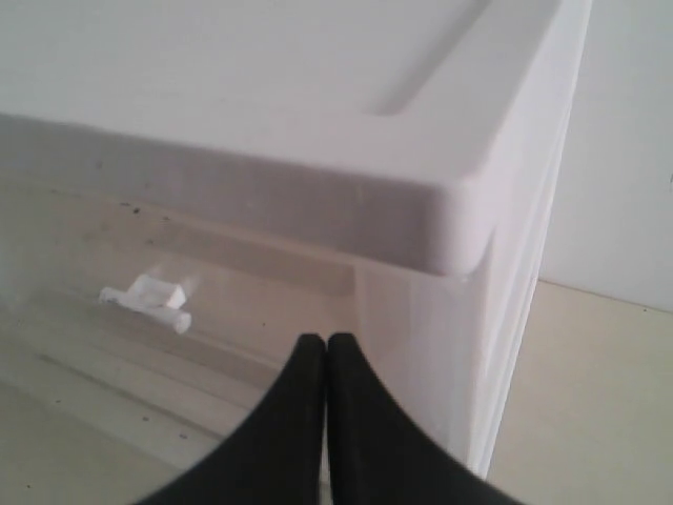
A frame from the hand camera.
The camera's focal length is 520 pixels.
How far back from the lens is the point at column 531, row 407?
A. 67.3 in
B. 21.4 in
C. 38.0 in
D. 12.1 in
D. 12.1 in
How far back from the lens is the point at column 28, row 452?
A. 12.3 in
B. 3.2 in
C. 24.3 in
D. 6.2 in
A. 12.3 in
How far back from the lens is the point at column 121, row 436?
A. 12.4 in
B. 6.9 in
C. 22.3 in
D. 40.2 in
A. 12.4 in
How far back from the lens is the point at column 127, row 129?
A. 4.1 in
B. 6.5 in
A. 4.1 in
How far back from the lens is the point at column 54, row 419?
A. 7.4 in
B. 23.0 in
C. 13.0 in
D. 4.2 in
C. 13.0 in
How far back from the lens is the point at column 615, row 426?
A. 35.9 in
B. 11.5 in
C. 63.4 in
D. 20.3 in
B. 11.5 in
